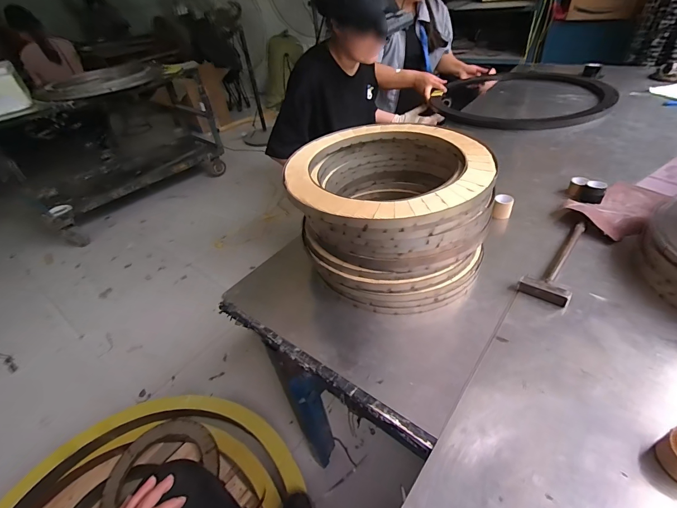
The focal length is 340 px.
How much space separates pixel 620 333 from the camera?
0.480 metres

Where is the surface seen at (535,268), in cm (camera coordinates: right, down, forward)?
(35.6, 2.6, 60.8)

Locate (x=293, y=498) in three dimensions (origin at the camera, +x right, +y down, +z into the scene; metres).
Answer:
(-0.110, 0.594, 0.818)

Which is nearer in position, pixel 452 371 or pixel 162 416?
pixel 452 371

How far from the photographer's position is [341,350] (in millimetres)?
516

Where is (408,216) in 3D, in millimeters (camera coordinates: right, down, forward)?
(85, -46, 409)

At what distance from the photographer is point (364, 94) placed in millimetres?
1267

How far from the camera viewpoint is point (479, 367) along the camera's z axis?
467 millimetres

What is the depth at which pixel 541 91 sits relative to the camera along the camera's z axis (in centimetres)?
130.4

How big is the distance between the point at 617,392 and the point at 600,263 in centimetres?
25.9

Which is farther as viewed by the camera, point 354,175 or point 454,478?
point 354,175

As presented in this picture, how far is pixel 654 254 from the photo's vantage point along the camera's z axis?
53.2 cm

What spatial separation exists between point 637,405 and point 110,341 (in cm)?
189.1

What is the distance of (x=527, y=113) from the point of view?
124.6 cm

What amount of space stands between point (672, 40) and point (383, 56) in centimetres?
149.5

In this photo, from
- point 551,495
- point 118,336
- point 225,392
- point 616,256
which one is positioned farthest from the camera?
point 118,336

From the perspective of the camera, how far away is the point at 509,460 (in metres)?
0.379

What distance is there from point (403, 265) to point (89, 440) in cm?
115.5

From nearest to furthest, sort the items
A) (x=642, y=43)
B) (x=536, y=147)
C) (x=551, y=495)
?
(x=551, y=495), (x=536, y=147), (x=642, y=43)

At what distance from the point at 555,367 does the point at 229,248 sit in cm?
189.3

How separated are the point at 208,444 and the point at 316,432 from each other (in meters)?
0.344

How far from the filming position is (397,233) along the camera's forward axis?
1.486ft

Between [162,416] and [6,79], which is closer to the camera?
[162,416]
